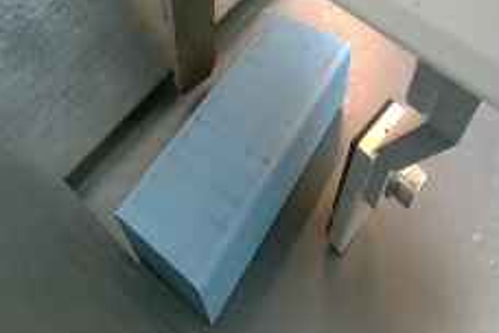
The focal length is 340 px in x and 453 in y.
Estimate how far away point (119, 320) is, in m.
0.10
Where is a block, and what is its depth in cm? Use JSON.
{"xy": [202, 213], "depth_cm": 11.3}
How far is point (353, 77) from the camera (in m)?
0.17
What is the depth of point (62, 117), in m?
0.15
